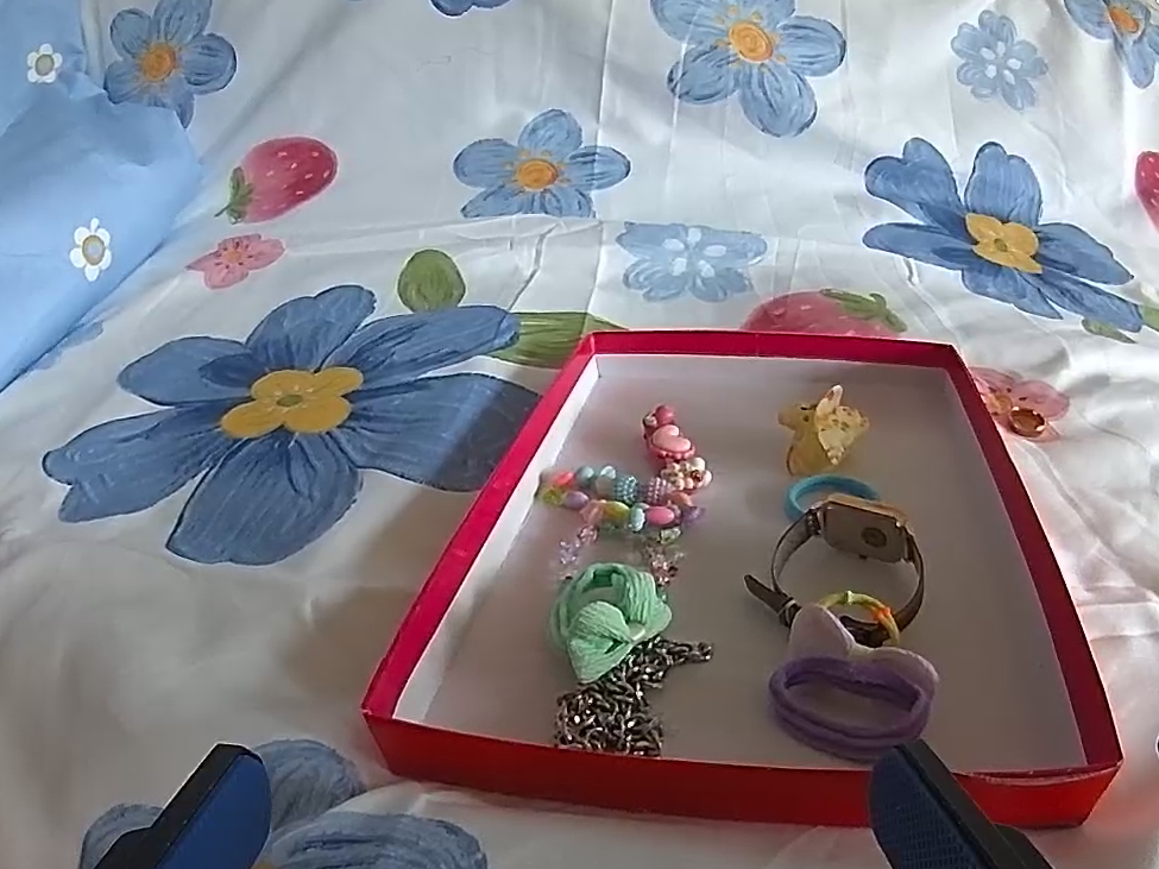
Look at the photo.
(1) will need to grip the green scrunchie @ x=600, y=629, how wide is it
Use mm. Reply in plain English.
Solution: Looks like 39 mm.
